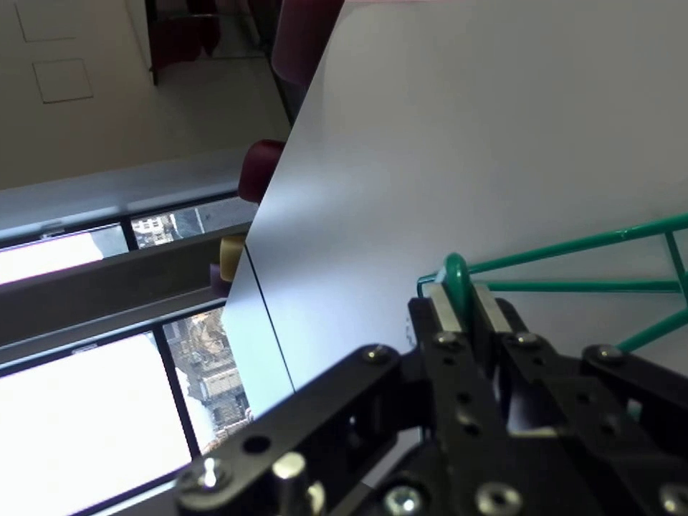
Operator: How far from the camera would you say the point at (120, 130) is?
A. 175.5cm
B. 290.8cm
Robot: B. 290.8cm
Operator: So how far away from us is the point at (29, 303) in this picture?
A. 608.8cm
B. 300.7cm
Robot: B. 300.7cm
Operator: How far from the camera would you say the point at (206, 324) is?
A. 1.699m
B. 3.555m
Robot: B. 3.555m
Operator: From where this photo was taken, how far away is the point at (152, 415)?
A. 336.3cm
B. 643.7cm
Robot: A. 336.3cm
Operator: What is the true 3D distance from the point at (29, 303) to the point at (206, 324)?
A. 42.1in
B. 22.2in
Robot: A. 42.1in
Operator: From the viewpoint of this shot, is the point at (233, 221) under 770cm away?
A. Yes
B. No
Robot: A. Yes
